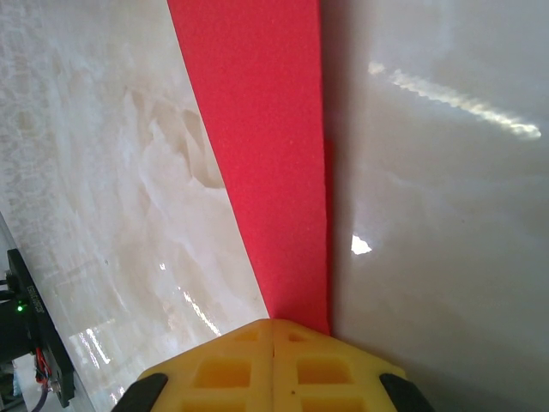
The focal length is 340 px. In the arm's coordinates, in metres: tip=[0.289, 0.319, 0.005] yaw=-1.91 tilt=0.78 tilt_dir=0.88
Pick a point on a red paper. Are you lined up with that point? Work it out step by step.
Red paper: at (250, 51)
Spot straight below the gripper: (279, 335)
Error right in the picture ≈ -0.002 m
Error up in the picture ≈ 0.074 m
Picture right, in the arm's axes = (cos(yaw), sin(yaw)) = (cos(-1.91), sin(-1.91)) = (-0.333, -0.943)
Picture up, in the arm's axes = (-sin(yaw), cos(yaw)) = (0.943, -0.333)
Move = error right · picture right + error up · picture up = -0.002 · (-0.333, -0.943) + 0.074 · (0.943, -0.333) = (0.070, -0.023) m
New position = tip + move = (0.289, 0.319) + (0.070, -0.023) = (0.359, 0.296) m
Distance to move = √(0.070² + (-0.023)²) = 0.074 m
Lined up (within 0.02 m)? 0.074 ≥ 0.02, so no
